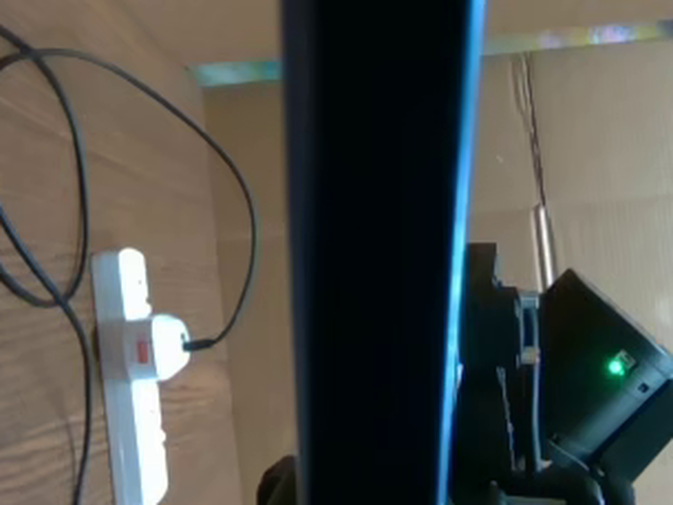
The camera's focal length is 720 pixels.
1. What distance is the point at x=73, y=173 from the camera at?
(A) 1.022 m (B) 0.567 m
(B)
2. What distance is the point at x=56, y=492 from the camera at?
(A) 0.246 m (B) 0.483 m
(B)
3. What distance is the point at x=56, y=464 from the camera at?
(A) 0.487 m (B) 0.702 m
(A)
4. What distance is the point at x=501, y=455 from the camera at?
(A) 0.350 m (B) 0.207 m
(B)
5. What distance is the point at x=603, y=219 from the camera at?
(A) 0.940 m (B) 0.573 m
(A)
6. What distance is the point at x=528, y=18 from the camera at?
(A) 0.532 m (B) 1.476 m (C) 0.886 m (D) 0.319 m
(C)
